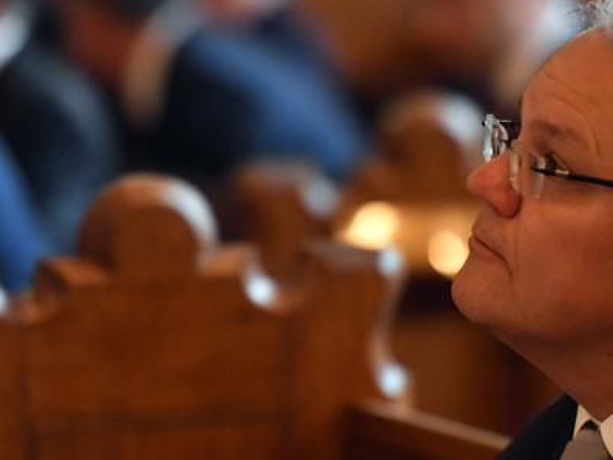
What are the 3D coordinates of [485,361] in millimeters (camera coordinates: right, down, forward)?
(364, 268, 7625)

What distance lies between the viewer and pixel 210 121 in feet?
37.2

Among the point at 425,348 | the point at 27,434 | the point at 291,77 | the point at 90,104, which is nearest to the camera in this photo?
the point at 27,434

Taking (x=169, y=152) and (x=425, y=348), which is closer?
(x=425, y=348)

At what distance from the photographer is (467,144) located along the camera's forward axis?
25.8 feet

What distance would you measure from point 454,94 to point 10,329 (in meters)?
7.05

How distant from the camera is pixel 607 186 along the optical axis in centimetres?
339

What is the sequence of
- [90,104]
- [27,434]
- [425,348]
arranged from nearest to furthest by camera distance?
[27,434] → [425,348] → [90,104]

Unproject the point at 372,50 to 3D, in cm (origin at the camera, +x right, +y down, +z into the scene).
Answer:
(27, -72, 1499)

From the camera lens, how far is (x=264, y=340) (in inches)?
189

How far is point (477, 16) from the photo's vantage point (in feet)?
37.7

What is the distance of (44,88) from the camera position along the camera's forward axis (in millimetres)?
9879

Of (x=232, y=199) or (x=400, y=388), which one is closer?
(x=400, y=388)

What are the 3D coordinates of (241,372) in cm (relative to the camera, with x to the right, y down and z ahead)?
(-8, 18, 478)

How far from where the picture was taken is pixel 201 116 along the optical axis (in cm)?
1134

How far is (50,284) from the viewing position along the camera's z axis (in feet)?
15.5

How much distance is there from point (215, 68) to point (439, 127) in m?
3.76

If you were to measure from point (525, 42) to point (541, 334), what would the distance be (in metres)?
7.89

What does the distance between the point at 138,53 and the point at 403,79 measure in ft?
10.2

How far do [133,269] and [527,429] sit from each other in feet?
3.24

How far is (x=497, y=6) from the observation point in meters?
11.4

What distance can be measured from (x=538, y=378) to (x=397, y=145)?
76cm

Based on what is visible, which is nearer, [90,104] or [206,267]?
[206,267]
